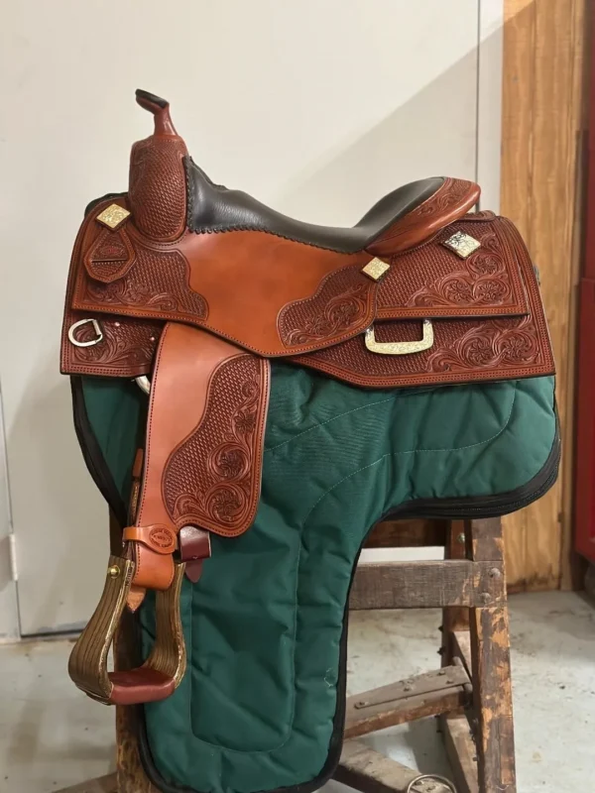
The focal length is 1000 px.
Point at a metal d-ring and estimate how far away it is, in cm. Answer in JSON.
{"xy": [401, 344], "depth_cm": 139.0}
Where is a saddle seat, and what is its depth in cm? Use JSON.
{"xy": [278, 224], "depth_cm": 152.6}
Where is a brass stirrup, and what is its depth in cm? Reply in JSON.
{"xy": [104, 633], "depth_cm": 122.8}
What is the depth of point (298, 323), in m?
1.388
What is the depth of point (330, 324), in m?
1.380
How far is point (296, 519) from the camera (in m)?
1.409
